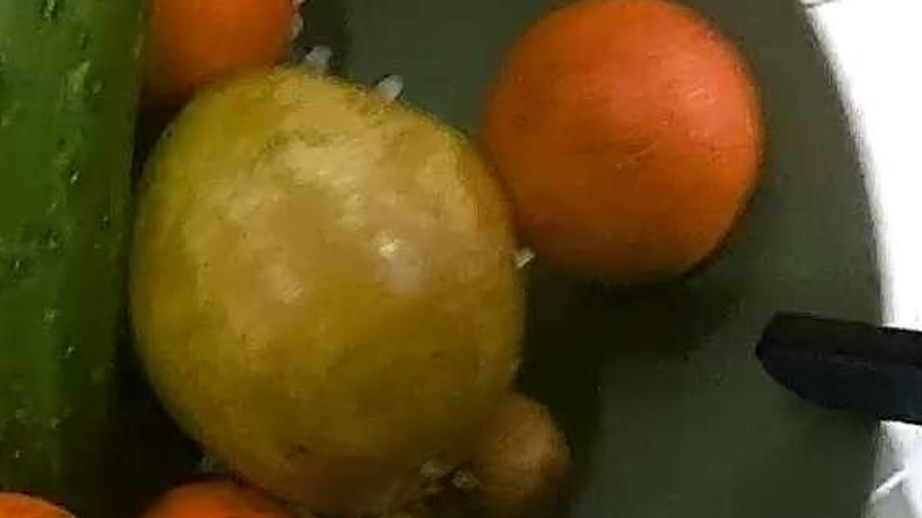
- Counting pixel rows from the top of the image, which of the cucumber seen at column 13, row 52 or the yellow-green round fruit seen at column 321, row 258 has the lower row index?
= the cucumber
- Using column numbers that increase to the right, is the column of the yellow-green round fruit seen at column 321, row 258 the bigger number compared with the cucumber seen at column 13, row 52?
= yes
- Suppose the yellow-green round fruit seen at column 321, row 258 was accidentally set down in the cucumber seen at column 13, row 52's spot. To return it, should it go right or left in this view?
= right
